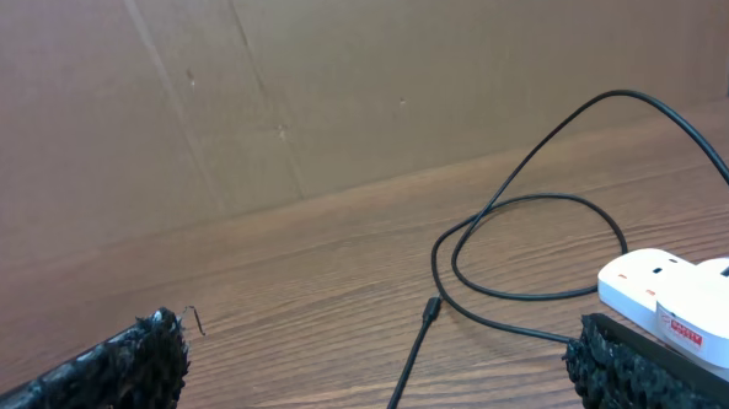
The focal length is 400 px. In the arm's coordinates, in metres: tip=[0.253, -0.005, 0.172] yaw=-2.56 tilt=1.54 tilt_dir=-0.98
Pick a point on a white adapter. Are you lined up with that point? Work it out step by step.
White adapter: pixel (714, 316)
Going straight down, the gripper lands: below the picture
Error right in the picture ≈ 0.156 m
Error up in the picture ≈ 0.099 m
Picture right, in the arm's axes = (cos(yaw), sin(yaw)) = (cos(-2.56), sin(-2.56)) = (-0.836, -0.549)
Picture up, in the arm's axes = (-sin(yaw), cos(yaw)) = (0.549, -0.836)
Move = error right × picture right + error up × picture up = 0.156 × (-0.836, -0.549) + 0.099 × (0.549, -0.836) = (-0.076, -0.168) m
New position = tip + move = (0.253, -0.005) + (-0.076, -0.168) = (0.177, -0.173) m
Distance to move = √((-0.076)² + (-0.168)²) = 0.184 m
Lined up (within 0.02 m)? 0.184 ≥ 0.02, so no
